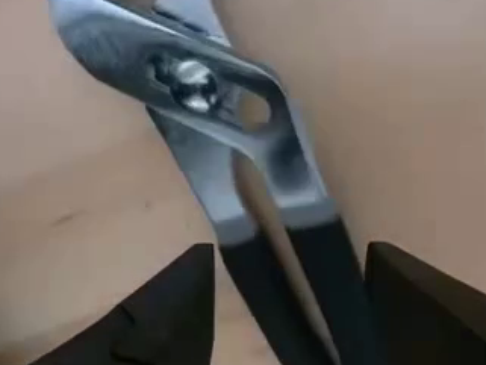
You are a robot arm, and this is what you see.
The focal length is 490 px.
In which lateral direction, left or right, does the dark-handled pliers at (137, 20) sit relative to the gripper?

left

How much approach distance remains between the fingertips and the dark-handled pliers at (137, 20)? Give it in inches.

around 0.8in

